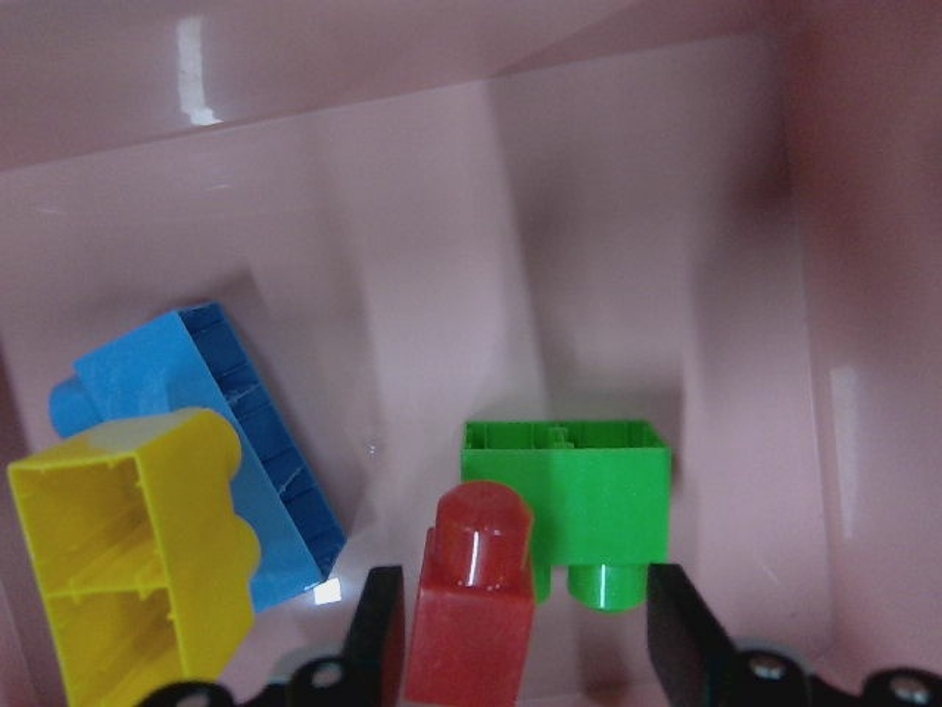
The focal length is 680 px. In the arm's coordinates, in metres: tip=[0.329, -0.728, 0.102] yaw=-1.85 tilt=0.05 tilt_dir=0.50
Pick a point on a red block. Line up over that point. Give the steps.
Red block: pixel (473, 622)
Where the gripper would land: (521, 560)
Gap right in the picture ≈ -0.012 m
Gap up in the picture ≈ -0.015 m
Picture right, in the arm's axes = (cos(yaw), sin(yaw)) = (cos(-1.85), sin(-1.85)) = (-0.276, -0.961)
Picture up, in the arm's axes = (-sin(yaw), cos(yaw)) = (0.961, -0.276)
Move = gap right × picture right + gap up × picture up = -0.012 × (-0.276, -0.961) + (-0.015) × (0.961, -0.276) = (-0.011, 0.016) m
New position = tip + move = (0.329, -0.728) + (-0.011, 0.016) = (0.318, -0.712) m
Length of the move = √((-0.011)² + 0.016²) = 0.019 m
Already lined up (within 0.02 m)? 0.019 < 0.02, so yes
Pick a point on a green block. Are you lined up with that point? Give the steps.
Green block: pixel (593, 479)
Where the gripper would land: (521, 560)
Gap right in the picture ≈ 0.025 m
Gap up in the picture ≈ 0.012 m
Picture right, in the arm's axes = (cos(yaw), sin(yaw)) = (cos(-1.85), sin(-1.85)) = (-0.276, -0.961)
Picture up, in the arm's axes = (-sin(yaw), cos(yaw)) = (0.961, -0.276)
Move = gap right × picture right + gap up × picture up = 0.025 × (-0.276, -0.961) + 0.012 × (0.961, -0.276) = (0.005, -0.027) m
New position = tip + move = (0.329, -0.728) + (0.005, -0.027) = (0.334, -0.755) m
Length of the move = √(0.005² + (-0.027)²) = 0.027 m
Lined up (within 0.02 m)? 0.027 ≥ 0.02, so no
